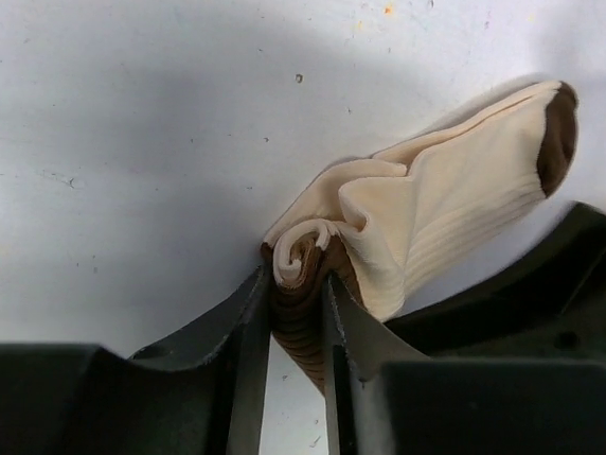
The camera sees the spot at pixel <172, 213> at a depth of 0.131 m.
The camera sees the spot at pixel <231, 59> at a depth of 0.124 m.
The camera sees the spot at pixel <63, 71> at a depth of 0.103 m.
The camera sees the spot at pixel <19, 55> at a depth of 0.098 m.
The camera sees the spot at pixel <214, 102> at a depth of 0.126 m.
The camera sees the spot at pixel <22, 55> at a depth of 0.098 m.
